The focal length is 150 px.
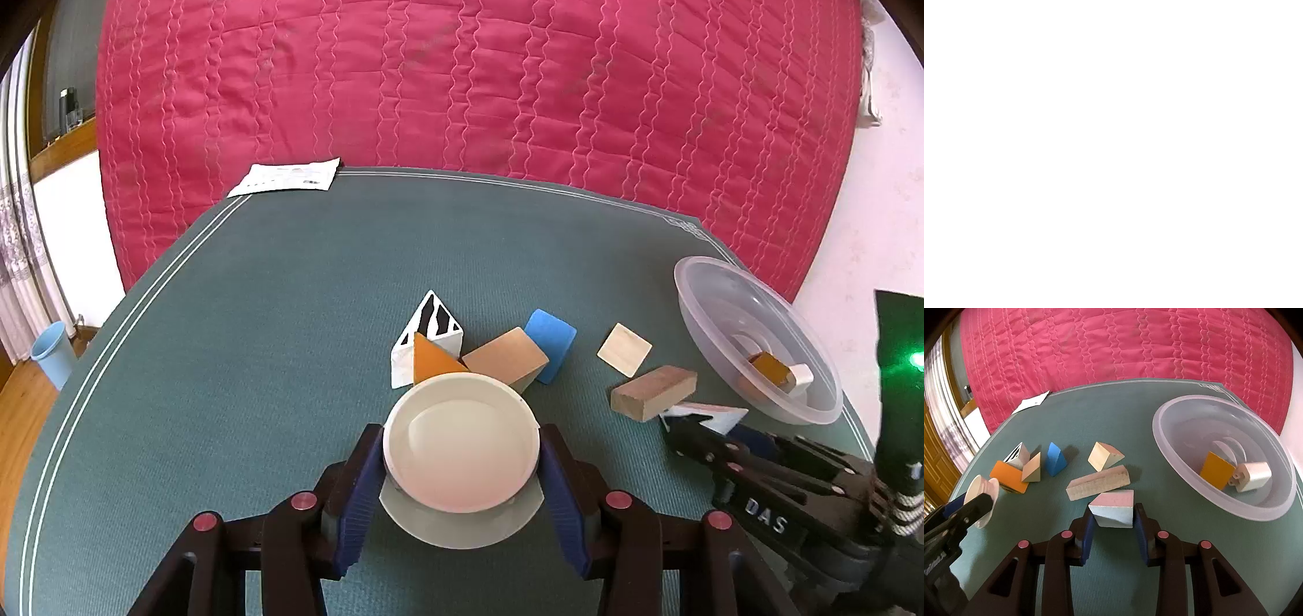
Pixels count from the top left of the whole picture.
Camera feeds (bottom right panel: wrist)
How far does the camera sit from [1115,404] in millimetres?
289

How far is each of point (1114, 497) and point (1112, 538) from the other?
37 mm

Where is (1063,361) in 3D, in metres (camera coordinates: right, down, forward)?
(-0.175, -0.372, 0.384)

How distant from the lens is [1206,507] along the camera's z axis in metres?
0.12

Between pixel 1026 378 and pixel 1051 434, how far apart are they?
414 millimetres

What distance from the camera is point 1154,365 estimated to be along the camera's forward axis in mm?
372

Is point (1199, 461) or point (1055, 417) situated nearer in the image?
point (1199, 461)

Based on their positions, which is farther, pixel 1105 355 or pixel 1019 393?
pixel 1019 393

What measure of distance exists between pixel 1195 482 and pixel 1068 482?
0.443 feet

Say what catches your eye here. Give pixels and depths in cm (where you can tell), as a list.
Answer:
- clear plastic bowl [1166,431]
- long wooden block [1098,483]: 13.1 cm
- orange block [1216,472]: 10.7 cm
- blue wedge [1054,458]: 17.1 cm
- pale wooden wedge [1105,456]: 16.1 cm
- white block [1256,475]

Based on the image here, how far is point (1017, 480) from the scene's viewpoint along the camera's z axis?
0.16 meters

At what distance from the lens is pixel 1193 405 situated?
0.20 meters

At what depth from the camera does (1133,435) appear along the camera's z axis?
207mm

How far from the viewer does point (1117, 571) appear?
0.10 m

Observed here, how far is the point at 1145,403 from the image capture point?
0.897ft

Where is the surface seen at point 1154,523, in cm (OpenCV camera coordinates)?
(2.6, 3.6, 8.9)

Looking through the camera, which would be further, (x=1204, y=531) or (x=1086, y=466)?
(x=1086, y=466)

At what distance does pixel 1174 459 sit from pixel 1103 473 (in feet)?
0.22
